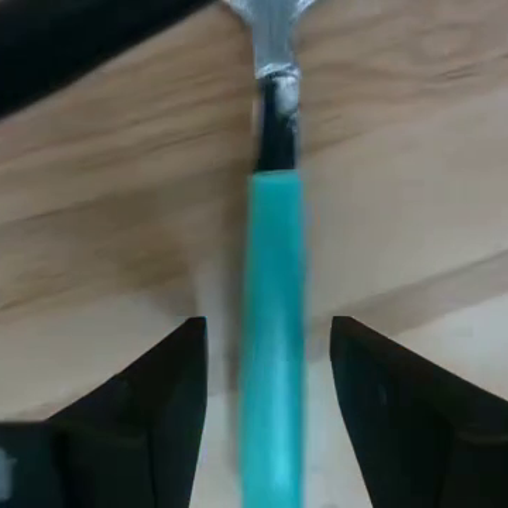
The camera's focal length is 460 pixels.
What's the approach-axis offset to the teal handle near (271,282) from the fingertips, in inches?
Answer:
0.3 inches
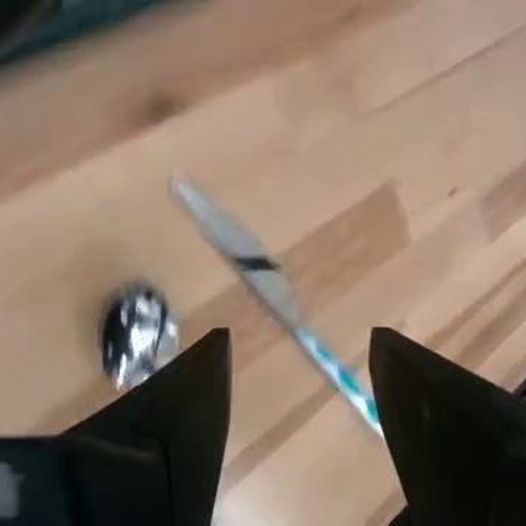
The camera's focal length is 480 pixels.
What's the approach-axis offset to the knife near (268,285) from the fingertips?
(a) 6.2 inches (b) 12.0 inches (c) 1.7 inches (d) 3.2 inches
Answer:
a
